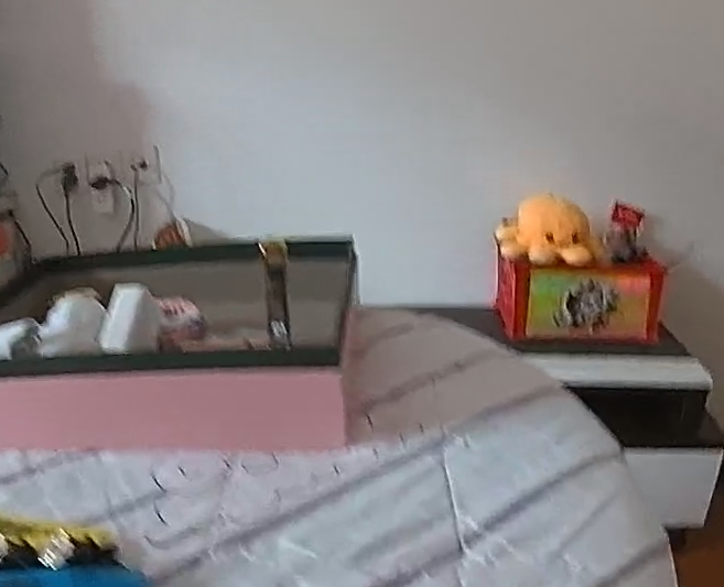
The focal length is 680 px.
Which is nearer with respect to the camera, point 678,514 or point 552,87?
point 678,514

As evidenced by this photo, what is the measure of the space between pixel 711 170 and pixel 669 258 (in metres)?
0.24

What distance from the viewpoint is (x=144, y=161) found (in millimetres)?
1455

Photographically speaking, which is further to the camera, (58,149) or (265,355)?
(58,149)

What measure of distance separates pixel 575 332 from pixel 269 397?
1080mm

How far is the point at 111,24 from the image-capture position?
1363mm

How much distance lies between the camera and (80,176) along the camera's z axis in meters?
1.46

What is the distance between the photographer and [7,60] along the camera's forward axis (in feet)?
4.52

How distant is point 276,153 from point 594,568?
4.248ft

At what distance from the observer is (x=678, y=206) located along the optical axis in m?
1.45

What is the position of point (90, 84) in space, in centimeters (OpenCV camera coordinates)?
(-58.5, -49.7, 140.2)

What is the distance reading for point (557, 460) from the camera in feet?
1.08

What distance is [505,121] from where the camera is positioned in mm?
1415

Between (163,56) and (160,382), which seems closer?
(160,382)

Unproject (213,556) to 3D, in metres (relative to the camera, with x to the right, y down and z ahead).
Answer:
(-0.062, 0.109, 0.265)

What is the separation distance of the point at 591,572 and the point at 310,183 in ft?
4.21

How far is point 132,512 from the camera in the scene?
0.30 m

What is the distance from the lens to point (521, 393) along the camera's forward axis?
1.326 ft

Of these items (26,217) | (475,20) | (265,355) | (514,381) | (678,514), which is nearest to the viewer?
(265,355)

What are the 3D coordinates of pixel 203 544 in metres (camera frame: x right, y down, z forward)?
(-0.068, 0.107, 0.272)

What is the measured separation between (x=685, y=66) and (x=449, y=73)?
1.775 ft

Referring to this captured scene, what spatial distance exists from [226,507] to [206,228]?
49.31 inches

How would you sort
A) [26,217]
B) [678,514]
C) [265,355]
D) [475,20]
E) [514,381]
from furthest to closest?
[26,217] > [475,20] > [678,514] > [514,381] > [265,355]
